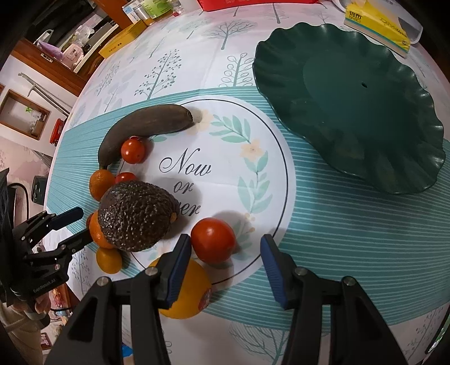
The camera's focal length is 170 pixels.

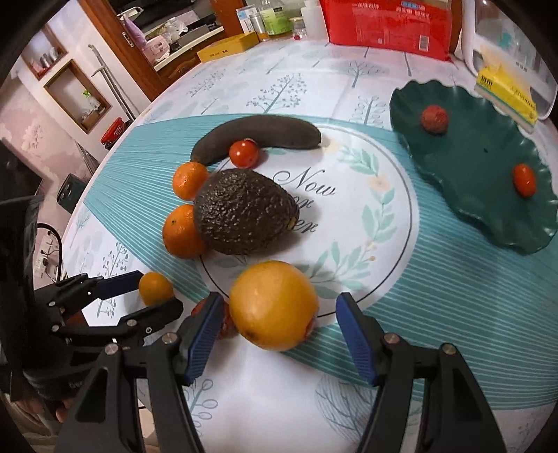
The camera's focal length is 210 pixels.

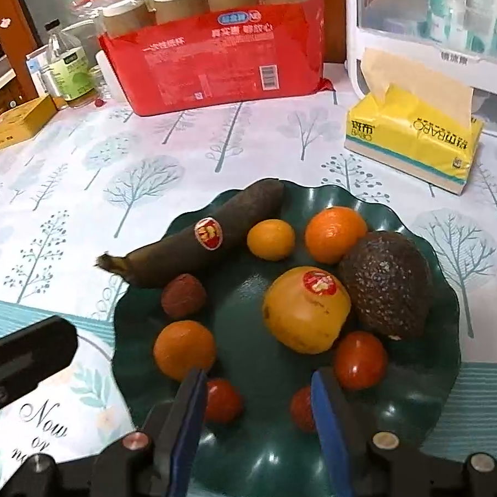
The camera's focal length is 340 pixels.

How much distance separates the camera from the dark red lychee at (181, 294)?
22.6 cm

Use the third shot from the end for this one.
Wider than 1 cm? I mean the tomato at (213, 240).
yes

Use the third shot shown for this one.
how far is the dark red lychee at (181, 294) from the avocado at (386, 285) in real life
13.4 cm

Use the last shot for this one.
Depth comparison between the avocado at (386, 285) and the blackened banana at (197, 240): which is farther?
the blackened banana

